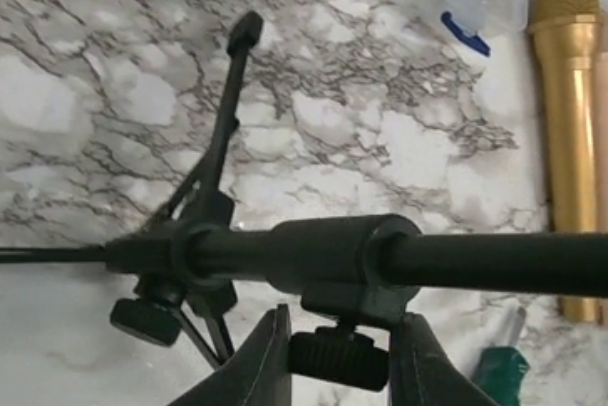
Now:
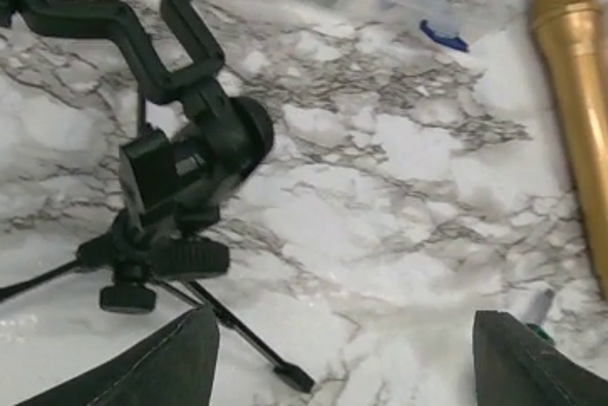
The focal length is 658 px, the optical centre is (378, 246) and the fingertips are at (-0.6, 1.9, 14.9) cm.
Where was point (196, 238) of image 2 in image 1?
[352, 336]
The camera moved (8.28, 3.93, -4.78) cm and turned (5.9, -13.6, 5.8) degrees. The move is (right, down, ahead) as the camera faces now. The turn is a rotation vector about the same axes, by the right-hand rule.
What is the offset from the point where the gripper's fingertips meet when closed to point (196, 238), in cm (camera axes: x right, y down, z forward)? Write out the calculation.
Match in image 1: (352, 336)
Lens distortion: small
Corrected for the turn = (352, 336) rotated by (-5.9, 13.6, -5.8) degrees = (524, 403)
Shift in x = 524 - 196 = 328 px
Pixels from centre = 524 - 378 = 146 px
Depth = (focal length × move right - pixels from centre × move ahead) / shift = (658 × 8.28 - 146 × (-4.78)) / 328 = (5448.24 - (-697.88)) / 328 = 6146.12 / 328 = 18.7 cm
Right of the camera = (x - centre x) × depth / focal length = (196 - 378) × 18.7 / 658 = -5.2 cm
Down from the camera = (y - centre y) × depth / focal length = (238 - 246) × 18.7 / 658 = -0.2 cm
Offset = (right, down, depth) - fingertips = (-5.2, -0.2, 18.7) - (-0.6, 1.9, 14.9) = (-4.6, -2.1, 3.8) cm
Is that point where the fingertips would close? no
